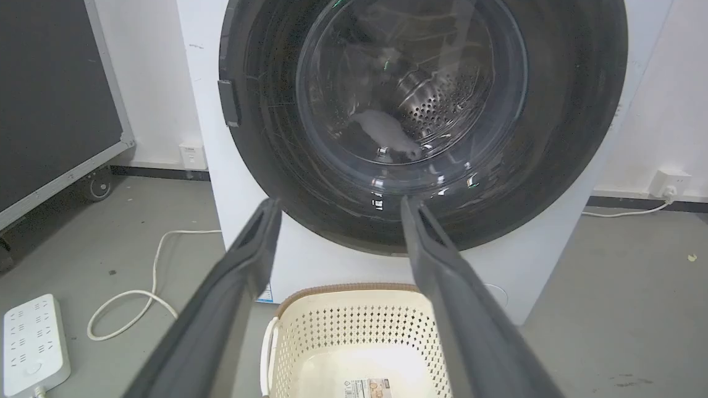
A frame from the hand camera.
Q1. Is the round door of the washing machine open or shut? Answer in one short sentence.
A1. The round door is shut.

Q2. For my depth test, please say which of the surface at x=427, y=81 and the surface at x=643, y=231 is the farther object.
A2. the surface at x=643, y=231

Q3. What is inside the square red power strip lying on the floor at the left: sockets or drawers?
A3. Sockets, but the strip is white.

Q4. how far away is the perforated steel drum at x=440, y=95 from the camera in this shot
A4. 44.9 cm

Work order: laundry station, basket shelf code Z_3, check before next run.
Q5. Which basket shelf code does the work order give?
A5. Z_3

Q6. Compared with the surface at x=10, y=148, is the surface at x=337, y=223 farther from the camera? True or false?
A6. false

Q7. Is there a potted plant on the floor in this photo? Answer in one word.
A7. No

